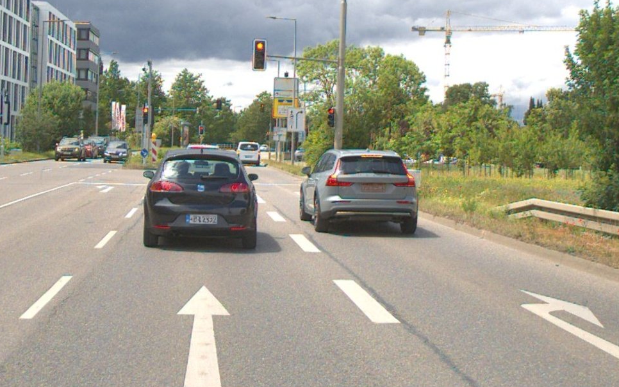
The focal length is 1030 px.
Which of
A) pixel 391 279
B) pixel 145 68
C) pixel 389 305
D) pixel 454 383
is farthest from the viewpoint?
pixel 145 68

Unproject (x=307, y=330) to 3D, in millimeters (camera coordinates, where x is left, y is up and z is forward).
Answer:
(21, -1109, 8859)

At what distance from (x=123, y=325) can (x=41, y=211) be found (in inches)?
568

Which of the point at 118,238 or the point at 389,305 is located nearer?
the point at 389,305

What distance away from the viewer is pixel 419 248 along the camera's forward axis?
1625 cm

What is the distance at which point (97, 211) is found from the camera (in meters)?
22.8

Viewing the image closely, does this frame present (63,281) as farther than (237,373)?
Yes

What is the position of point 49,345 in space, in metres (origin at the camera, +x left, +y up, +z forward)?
(1.98, -1.10, 7.78)

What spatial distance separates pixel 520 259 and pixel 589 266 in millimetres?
1419

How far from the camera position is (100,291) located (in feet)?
35.2

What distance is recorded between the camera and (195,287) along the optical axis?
11.2m

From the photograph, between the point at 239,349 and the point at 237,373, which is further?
the point at 239,349

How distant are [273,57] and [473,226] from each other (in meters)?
29.1

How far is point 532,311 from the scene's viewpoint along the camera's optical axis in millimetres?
10101

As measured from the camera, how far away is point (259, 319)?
363 inches

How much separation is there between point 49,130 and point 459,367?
7371 cm

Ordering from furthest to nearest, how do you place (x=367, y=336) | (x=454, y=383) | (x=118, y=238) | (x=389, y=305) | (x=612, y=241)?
1. (x=118, y=238)
2. (x=612, y=241)
3. (x=389, y=305)
4. (x=367, y=336)
5. (x=454, y=383)

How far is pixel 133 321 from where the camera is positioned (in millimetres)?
9024

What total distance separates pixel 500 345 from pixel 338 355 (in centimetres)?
137

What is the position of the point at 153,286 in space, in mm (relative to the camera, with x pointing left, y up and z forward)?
(1693, -965, 11198)

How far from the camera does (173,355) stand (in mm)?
7550

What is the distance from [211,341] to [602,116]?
9078 mm

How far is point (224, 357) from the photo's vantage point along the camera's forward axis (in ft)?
25.0
